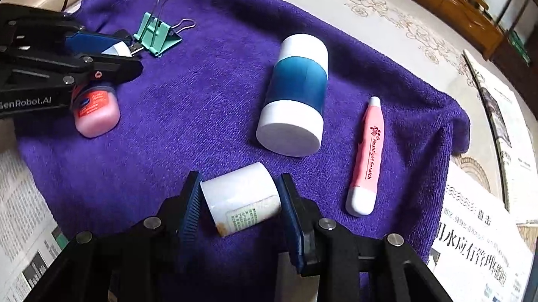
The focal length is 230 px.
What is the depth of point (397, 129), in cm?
14.4
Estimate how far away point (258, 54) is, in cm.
18.2
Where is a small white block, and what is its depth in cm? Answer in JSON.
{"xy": [297, 286], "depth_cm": 8.0}
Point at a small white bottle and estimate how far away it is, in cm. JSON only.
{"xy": [243, 199], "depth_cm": 9.7}
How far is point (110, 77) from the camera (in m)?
0.144
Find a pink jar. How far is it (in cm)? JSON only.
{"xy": [97, 110], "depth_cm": 12.9}
